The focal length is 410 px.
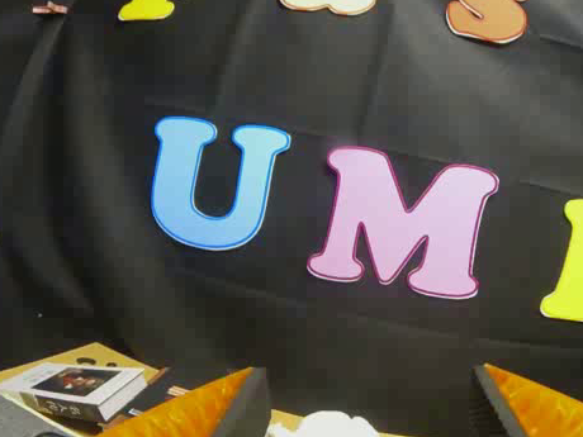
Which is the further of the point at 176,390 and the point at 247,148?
the point at 247,148

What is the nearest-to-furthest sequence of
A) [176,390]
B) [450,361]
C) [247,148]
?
[176,390], [450,361], [247,148]

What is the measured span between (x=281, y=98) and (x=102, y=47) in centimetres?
62.2

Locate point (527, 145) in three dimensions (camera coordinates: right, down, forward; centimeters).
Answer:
(50.5, -18.3, 78.2)

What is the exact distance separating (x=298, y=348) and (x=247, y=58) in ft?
2.535

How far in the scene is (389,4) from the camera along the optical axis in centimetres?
85.8

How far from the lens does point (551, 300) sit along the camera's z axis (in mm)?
760

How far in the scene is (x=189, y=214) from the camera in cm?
94.4

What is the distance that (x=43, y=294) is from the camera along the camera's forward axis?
101.9cm

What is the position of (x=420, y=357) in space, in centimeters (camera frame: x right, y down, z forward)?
(26.3, 34.8, 81.8)

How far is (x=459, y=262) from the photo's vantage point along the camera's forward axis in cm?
80.7

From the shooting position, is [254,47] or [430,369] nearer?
[430,369]

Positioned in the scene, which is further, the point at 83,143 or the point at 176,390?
the point at 83,143

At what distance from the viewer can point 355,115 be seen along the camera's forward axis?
2.855 feet

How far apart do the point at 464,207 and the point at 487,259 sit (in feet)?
0.448

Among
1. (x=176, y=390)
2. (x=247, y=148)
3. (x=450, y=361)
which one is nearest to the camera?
(x=176, y=390)

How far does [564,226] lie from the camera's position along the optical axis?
759 millimetres

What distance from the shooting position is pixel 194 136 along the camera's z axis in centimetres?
95.2

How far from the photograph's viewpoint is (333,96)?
0.882m

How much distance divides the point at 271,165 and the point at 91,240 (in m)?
0.516

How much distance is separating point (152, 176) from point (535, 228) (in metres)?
0.888

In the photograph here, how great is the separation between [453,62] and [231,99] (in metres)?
0.521

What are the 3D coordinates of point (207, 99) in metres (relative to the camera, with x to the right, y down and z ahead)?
(-0.212, -0.321, 0.952)
